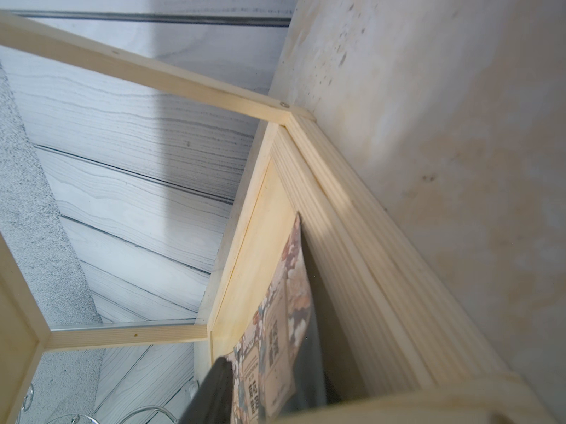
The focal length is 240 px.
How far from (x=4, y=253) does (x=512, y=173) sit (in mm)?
316

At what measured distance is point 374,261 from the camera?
85mm

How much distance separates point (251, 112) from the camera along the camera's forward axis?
5.80 inches

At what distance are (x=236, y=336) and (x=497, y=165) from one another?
0.215 m

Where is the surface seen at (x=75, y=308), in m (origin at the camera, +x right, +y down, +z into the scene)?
(-0.508, 0.220, 0.536)

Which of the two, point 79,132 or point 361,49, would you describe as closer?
point 361,49

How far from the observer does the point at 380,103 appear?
0.108 meters

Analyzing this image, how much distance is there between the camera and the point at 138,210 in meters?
0.376

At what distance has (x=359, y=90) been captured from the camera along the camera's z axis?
0.400 ft

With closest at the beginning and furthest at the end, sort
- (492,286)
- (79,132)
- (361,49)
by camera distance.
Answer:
1. (492,286)
2. (361,49)
3. (79,132)

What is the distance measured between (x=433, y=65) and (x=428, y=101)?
0.037 feet

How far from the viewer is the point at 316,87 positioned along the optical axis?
0.526 ft

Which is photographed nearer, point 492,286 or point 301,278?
point 492,286

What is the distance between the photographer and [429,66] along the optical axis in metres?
0.090

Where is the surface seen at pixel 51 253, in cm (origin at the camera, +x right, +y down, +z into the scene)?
(-42.3, 7.0, 40.1)

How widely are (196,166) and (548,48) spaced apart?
331 mm

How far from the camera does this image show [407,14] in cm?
10.1
